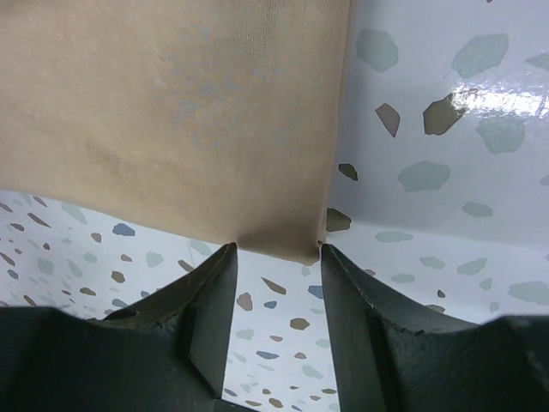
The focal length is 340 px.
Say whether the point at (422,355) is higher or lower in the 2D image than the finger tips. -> Lower
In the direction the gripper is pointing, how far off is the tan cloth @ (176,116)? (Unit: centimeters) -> 3.5 cm
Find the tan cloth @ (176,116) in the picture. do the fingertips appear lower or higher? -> Lower
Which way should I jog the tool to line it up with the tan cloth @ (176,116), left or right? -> Left
